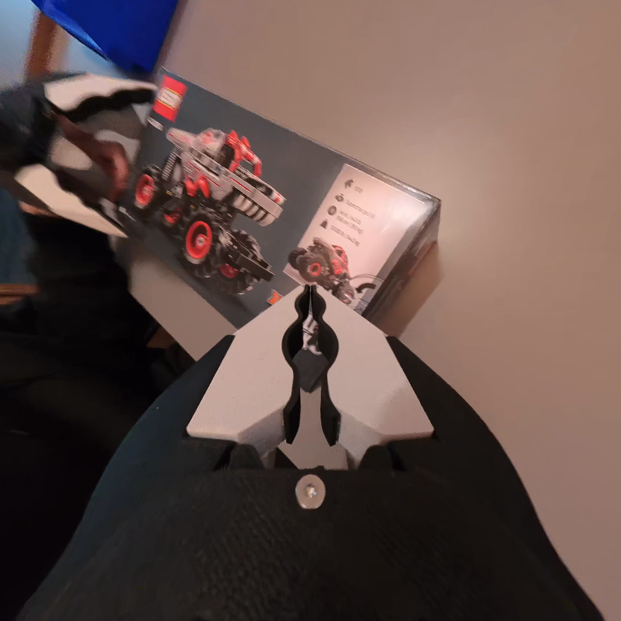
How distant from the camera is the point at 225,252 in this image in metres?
0.199

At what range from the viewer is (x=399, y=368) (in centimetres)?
8.2

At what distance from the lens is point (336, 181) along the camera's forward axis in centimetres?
16.1

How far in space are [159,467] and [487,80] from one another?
0.309 m

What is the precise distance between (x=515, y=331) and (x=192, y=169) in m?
0.283

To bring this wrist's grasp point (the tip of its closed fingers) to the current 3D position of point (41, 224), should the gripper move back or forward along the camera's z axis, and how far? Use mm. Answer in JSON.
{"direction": "forward", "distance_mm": 153}

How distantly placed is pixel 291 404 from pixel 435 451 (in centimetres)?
3.6

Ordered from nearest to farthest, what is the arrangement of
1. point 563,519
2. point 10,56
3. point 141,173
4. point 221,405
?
point 221,405 → point 563,519 → point 141,173 → point 10,56

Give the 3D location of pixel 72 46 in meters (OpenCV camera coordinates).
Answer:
(-0.409, -0.454, 0.447)

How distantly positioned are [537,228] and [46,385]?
1.678 feet

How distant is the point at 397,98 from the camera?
0.230m

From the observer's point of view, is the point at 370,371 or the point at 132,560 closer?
the point at 132,560

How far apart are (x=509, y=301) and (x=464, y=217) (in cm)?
7.4

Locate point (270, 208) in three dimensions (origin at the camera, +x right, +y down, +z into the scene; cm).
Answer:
(-2.8, -7.1, 18.1)

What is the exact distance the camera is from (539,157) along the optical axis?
19.0 cm

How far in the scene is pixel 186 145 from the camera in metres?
0.213

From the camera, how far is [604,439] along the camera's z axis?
0.177 metres

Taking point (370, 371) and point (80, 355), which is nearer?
point (370, 371)

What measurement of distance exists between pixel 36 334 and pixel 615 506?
617 millimetres

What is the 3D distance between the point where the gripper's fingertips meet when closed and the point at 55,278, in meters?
0.374

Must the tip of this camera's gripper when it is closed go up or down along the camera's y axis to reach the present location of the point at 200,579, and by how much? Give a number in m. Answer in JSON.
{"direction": "down", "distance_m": 0.055}

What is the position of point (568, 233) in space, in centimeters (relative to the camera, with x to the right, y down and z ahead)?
(18.2, -5.4, 18.4)

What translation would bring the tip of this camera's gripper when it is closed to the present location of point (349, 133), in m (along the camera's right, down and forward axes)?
(0.037, -0.155, 0.096)

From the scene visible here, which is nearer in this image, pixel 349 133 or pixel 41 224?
pixel 349 133

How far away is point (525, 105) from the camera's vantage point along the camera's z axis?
7.57 inches

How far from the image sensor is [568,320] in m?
0.185

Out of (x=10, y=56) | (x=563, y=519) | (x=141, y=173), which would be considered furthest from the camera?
(x=10, y=56)
